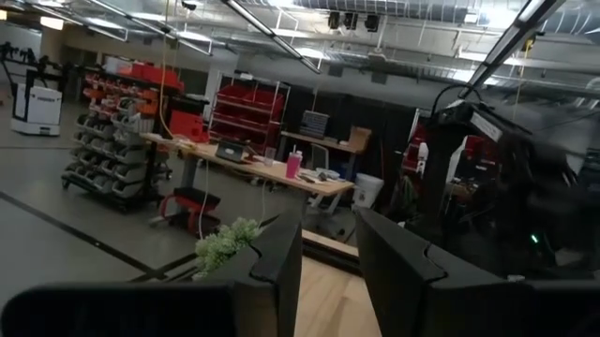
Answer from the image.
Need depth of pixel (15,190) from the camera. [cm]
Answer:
about 281.7 cm
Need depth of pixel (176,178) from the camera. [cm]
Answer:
about 382.9 cm
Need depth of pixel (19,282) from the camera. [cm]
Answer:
about 168.7 cm
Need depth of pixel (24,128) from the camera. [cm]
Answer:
about 439.4 cm
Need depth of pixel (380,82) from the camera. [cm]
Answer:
about 461.0 cm
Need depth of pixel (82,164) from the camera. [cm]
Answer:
about 309.2 cm
